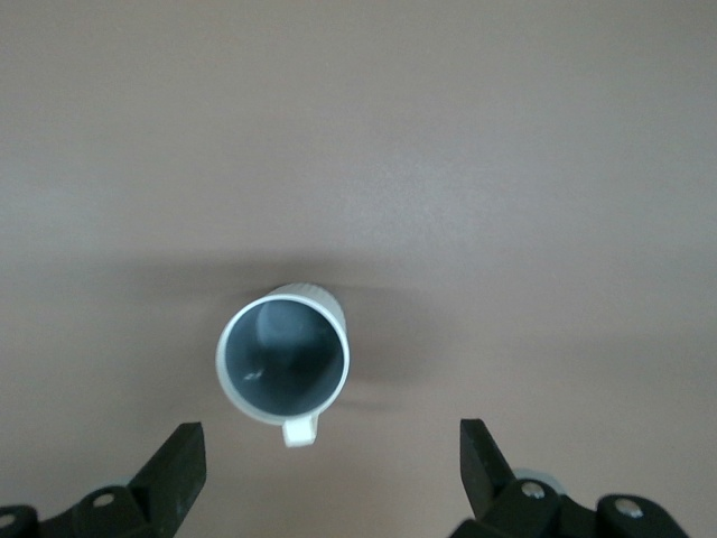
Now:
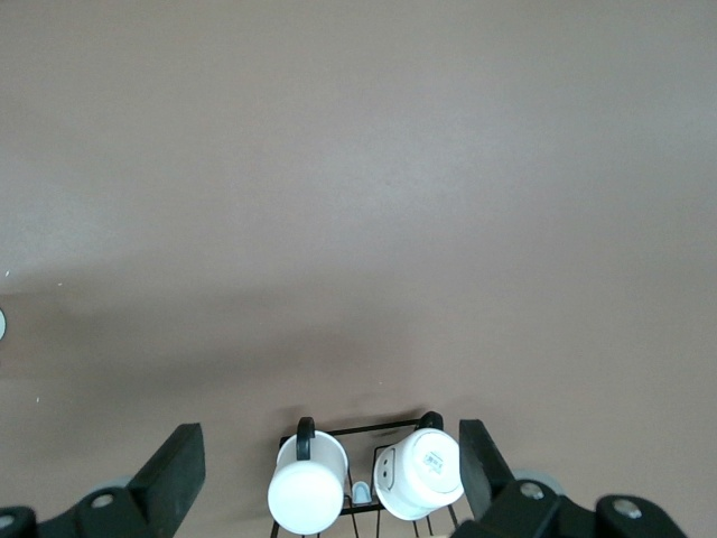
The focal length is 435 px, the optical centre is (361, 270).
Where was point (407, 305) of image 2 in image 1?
[395, 465]
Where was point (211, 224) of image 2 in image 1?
[93, 292]
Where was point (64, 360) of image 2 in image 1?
out of view
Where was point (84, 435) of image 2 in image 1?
out of view
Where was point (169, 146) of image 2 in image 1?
[40, 155]
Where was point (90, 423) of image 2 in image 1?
out of view
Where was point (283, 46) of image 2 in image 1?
[251, 19]
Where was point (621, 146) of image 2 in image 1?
out of view
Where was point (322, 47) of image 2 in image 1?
[314, 30]
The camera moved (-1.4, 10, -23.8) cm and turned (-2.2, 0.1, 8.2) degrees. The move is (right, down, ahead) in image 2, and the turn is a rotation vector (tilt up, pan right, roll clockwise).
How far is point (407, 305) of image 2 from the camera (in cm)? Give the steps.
Same point in image 1: (395, 465)
Lens distortion: small
Without the rotation = (395, 465) rotated by (2.2, -0.1, -8.2) degrees = (420, 439)
Disparity in y = 439 − 305 = 134 px
Pixels from centre = 439 − 270 = 169 px
Depth = (focal length × move down − pixels from centre × move ahead) / disparity = (435 × 10 − 169 × (-23.8)) / 134 = (4350 − (-4022.2)) / 134 = 8372.2 / 134 = 62.5 cm
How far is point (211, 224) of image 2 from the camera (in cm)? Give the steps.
Same point in image 1: (93, 292)
Lens distortion: small
Without the rotation = (93, 292) rotated by (2.2, -0.1, -8.2) degrees = (97, 313)
Disparity in x = 97 − 211 = -114 px
Pixels from centre = 97 − 361 = -264 px
Depth = (focal length × move right − pixels from centre × move ahead) / disparity = (435 × (-1.4) − (-264) × (-23.8)) / (-114) = (-609 − 6283.2) / (-114) = -6892.2 / (-114) = 60.5 cm
